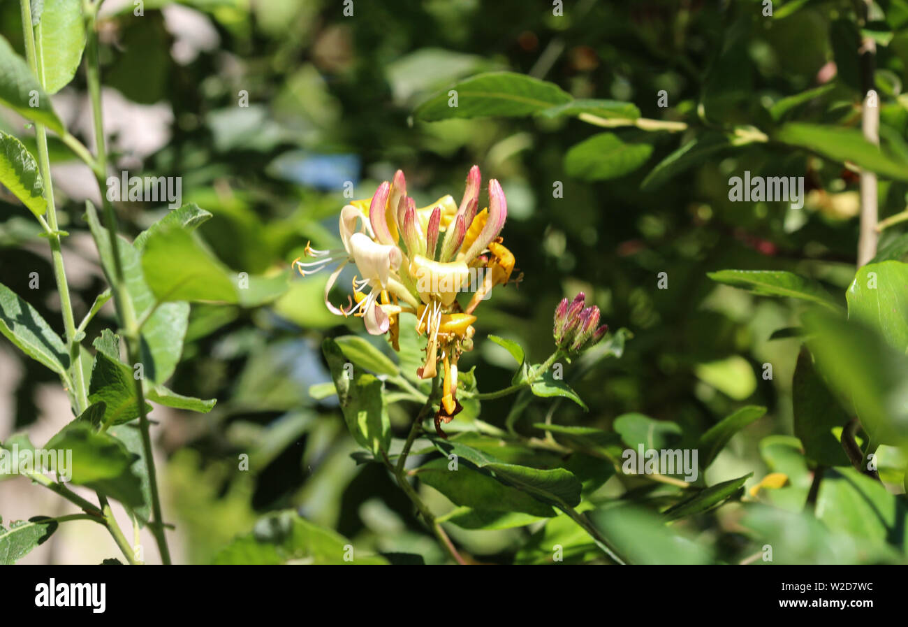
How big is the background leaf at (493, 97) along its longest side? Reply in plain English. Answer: Taking its longest dimension, the background leaf at (493, 97) measures about 1.9 in.
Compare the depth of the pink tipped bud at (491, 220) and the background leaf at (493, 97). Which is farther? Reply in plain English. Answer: As for the pink tipped bud at (491, 220) and the background leaf at (493, 97), the farther away is the background leaf.
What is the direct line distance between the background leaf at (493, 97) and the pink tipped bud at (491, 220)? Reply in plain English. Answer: The Euclidean distance from the background leaf at (493, 97) to the pink tipped bud at (491, 220) measures 2.7 in.
